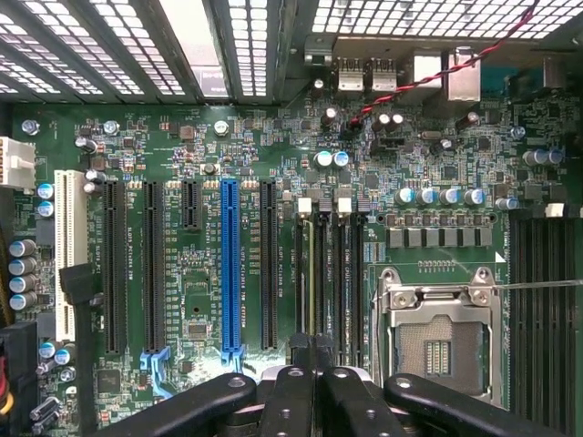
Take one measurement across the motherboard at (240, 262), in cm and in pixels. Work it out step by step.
True span ≈ 26.4 cm
Endpoints: (34, 271), (510, 251)
Span in pixels = √((510 − 34)² + (271 − 251)²) = 476 px
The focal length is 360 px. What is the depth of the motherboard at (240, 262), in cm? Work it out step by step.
Distance = focal length × true span / span in pixels = 360 × 26.4 / 476 = 20.0 cm
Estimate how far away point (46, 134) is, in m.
0.189
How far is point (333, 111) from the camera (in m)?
0.188
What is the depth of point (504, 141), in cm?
20.7
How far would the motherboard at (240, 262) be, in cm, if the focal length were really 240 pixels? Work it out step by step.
Distance = focal length × true span / span in pixels = 240 × 26.4 / 476 = 13.3 cm
